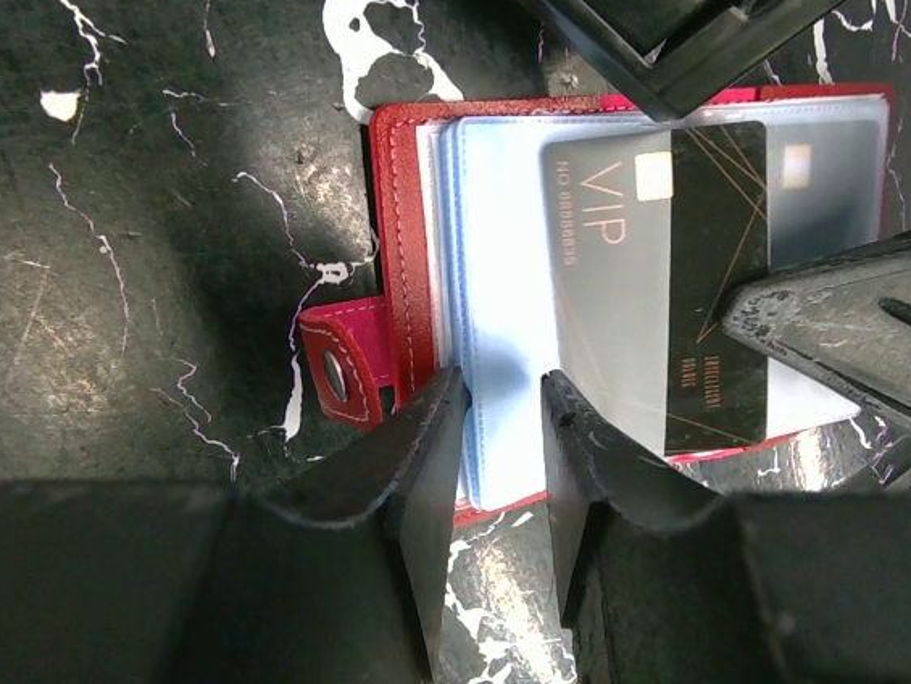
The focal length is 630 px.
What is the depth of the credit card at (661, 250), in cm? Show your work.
Real span ≈ 8.3 cm
Endpoints: (653, 133), (677, 450)
Span in pixels = √((677 - 653)² + (450 - 133)²) = 318 px
Distance from the camera = focal length · real span / span in pixels = 630 · 8.3 / 318 = 16.4 cm
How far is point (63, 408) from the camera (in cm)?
12.2
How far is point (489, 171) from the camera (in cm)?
13.6
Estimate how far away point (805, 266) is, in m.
0.154
